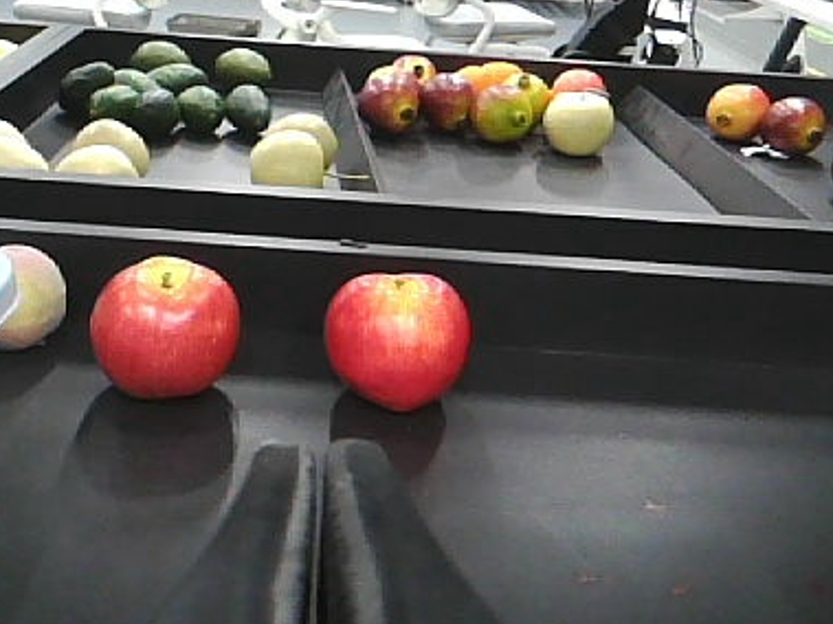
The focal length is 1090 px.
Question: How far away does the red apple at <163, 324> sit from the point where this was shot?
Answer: 69 centimetres

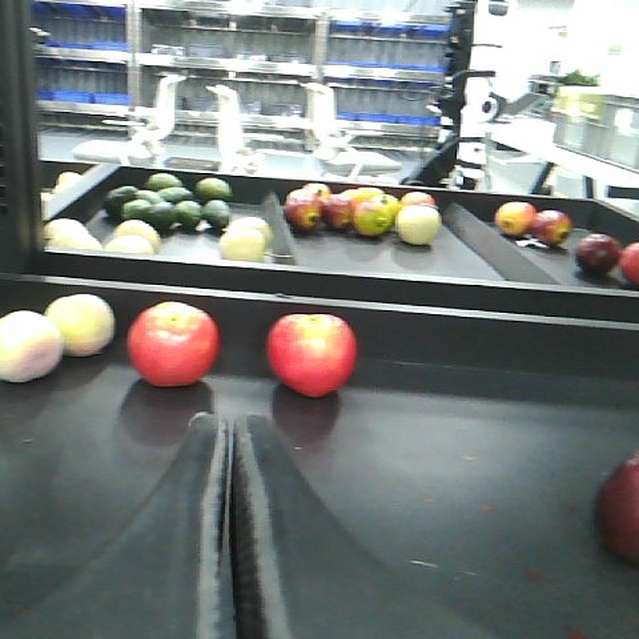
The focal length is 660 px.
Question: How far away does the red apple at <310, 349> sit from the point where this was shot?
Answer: 70 centimetres

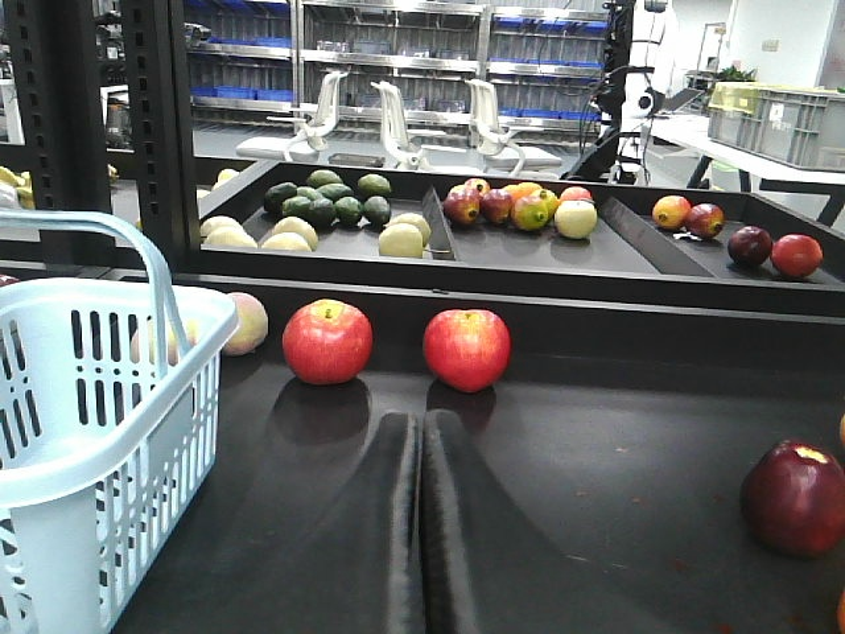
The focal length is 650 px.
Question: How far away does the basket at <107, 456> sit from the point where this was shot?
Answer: 34 centimetres

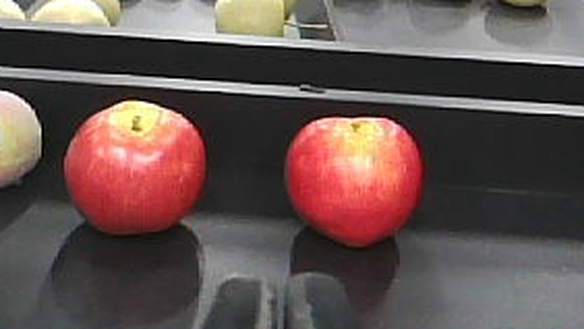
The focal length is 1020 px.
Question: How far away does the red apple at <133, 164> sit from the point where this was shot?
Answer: 69 centimetres

